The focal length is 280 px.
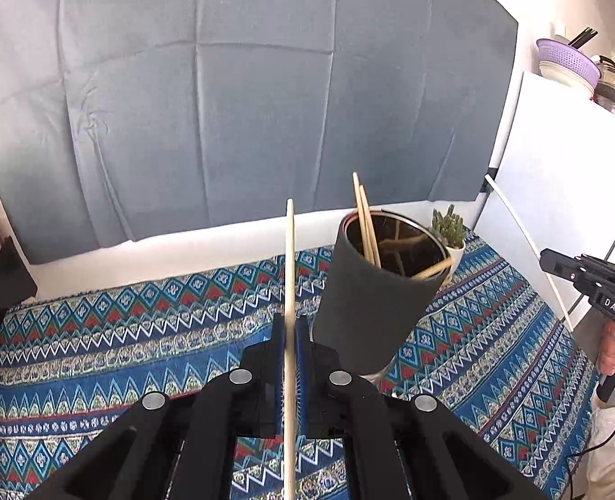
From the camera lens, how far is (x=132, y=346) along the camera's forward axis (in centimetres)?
27.7

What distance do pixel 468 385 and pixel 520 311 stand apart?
23.9cm

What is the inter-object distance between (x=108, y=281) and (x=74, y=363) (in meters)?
0.229

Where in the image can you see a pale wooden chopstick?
[290, 254]

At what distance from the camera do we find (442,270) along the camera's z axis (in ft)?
0.707

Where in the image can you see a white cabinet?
(568,177)

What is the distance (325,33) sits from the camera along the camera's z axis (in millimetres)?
333

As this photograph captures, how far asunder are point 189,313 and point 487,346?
17.26 inches

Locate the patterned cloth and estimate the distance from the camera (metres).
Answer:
(107,344), 0.268 metres

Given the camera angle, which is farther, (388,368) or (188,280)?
(188,280)

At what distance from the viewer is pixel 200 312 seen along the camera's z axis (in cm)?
33.8

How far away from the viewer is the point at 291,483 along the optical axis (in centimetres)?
8.9

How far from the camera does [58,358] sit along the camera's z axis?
0.228m

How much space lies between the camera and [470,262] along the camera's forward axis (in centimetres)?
51.9

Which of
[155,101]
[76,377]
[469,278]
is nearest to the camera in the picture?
[76,377]

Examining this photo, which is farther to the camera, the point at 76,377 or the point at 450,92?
the point at 450,92

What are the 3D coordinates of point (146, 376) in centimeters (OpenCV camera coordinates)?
(-17.9, 14.3, 25.2)

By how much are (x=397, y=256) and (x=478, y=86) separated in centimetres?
56.5

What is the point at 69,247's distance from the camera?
35.9cm

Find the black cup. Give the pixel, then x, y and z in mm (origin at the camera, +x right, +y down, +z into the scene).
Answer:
(372,308), at (54, 48, 223)

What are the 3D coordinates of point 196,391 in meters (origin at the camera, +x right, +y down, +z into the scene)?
(-0.117, 0.152, 0.254)
